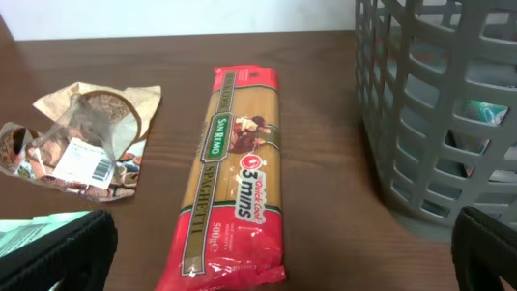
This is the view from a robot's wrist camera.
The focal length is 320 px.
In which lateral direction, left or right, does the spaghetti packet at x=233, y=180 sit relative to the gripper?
Left
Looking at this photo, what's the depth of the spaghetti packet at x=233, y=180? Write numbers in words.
Eleven inches
